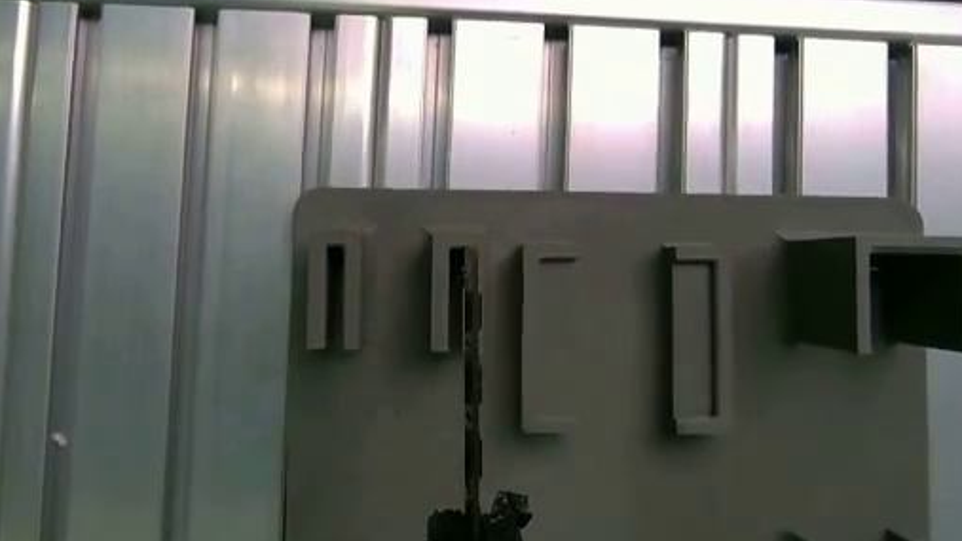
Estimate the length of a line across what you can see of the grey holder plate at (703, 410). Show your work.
True span ≈ 20.7 cm
Opposite edges: (287, 419), (926, 433)
Span in the image = √((926 - 287)² + (433 - 419)²) = 639 px
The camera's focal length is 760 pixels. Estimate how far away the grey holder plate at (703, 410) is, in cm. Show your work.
Depth = focal length × true span / span in the image = 760 × 20.7 / 639 = 24.6 cm
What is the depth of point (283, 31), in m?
0.251
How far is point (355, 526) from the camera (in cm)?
23.8
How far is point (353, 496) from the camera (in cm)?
23.8
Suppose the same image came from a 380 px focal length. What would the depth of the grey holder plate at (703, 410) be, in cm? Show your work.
Depth = focal length × true span / span in the image = 380 × 20.7 / 639 = 12.3 cm
